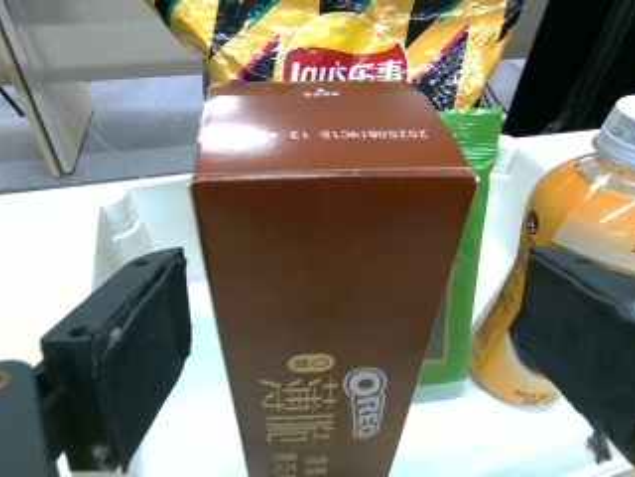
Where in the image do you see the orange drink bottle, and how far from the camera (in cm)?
(612, 217), 16.5 centimetres

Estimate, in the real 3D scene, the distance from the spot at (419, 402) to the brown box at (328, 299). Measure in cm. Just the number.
17.6

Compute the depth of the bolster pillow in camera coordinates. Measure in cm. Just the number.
Not found

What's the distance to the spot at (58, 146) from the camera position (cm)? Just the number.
147.7

